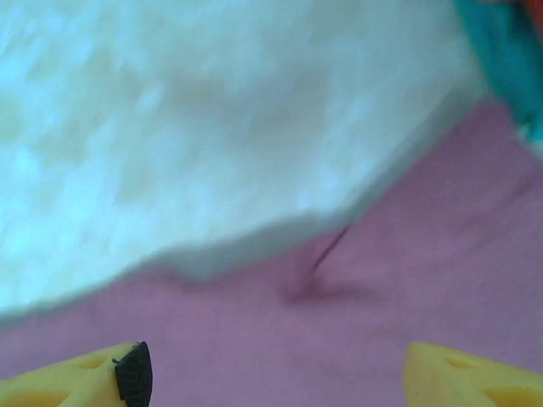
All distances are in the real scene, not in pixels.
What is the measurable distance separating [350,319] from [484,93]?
0.400 feet

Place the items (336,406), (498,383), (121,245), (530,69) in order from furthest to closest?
(121,245) > (336,406) > (530,69) > (498,383)

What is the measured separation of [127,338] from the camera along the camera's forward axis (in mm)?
203

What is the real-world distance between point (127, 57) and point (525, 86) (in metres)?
0.193

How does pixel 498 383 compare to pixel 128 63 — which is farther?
pixel 128 63

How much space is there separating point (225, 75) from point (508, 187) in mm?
146

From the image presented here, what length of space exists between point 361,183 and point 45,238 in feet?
0.553

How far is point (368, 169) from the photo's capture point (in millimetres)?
191

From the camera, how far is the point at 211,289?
198 mm

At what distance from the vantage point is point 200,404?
0.631ft

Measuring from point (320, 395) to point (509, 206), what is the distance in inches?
4.76

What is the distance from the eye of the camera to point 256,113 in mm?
204

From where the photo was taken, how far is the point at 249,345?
192 millimetres

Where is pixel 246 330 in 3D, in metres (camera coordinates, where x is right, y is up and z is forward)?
(-0.012, -0.061, 0.193)

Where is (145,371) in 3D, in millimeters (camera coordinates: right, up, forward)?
(-29, -38, 91)

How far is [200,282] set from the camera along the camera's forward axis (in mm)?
199

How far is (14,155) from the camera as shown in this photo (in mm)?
226

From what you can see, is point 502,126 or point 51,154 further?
point 51,154

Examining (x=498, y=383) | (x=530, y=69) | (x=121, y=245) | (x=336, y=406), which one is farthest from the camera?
(x=121, y=245)

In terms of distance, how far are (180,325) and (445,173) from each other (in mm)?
146

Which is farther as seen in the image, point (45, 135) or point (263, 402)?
point (45, 135)

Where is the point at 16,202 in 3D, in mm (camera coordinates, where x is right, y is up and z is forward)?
(-141, 0, 222)

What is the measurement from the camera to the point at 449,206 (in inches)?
7.21
